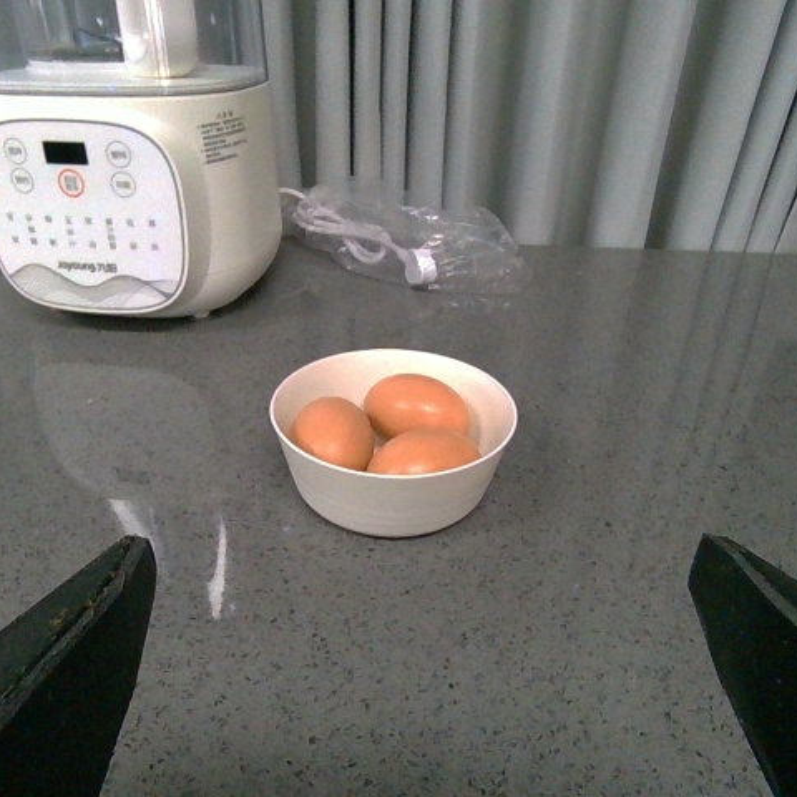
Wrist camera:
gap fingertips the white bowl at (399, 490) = 18 cm
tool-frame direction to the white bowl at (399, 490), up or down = down
